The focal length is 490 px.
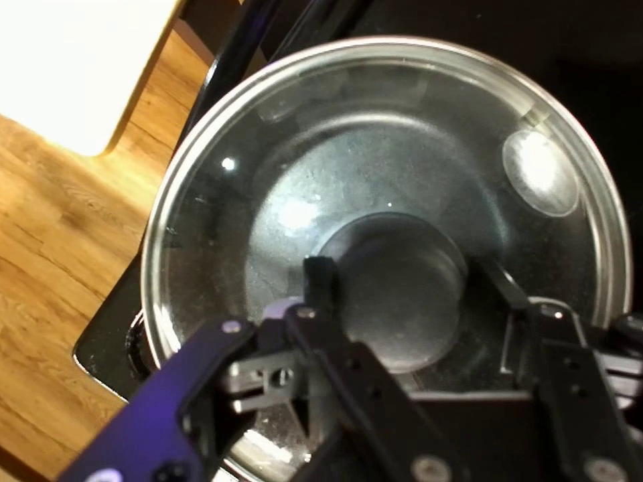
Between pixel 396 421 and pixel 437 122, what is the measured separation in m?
0.16

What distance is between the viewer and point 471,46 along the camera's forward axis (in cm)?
28.3

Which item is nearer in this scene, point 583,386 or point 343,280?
point 583,386

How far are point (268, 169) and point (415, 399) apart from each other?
0.463 feet

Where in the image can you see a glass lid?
[376, 167]

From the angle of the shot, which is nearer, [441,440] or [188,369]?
[441,440]

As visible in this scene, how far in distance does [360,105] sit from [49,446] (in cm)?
136.2

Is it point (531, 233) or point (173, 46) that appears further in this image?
point (173, 46)

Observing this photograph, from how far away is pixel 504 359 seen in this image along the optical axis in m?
0.14

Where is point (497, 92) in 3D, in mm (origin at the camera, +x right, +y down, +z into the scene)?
(69, -59, 194)

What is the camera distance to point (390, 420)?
0.08 meters

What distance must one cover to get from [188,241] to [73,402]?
1212 mm

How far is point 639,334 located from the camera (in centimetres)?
11.7

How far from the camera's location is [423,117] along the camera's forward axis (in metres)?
0.21

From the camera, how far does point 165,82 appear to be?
113.8cm

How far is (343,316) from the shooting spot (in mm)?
162

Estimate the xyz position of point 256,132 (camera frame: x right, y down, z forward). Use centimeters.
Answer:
(-2.7, -4.5, 20.5)

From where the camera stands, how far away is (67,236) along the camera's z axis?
117.6 centimetres
